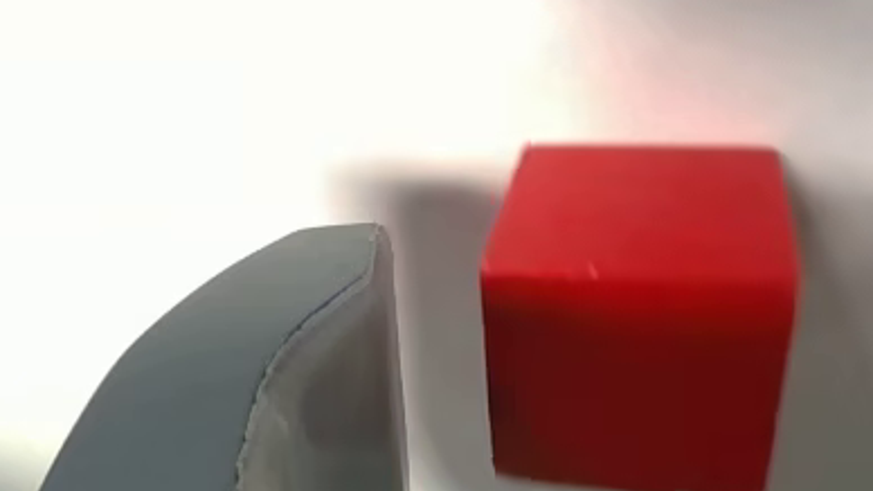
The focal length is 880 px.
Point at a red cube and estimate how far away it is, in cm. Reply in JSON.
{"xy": [640, 266], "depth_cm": 11.0}
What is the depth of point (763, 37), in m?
0.127
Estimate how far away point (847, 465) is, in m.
0.166
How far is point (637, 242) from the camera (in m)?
0.115
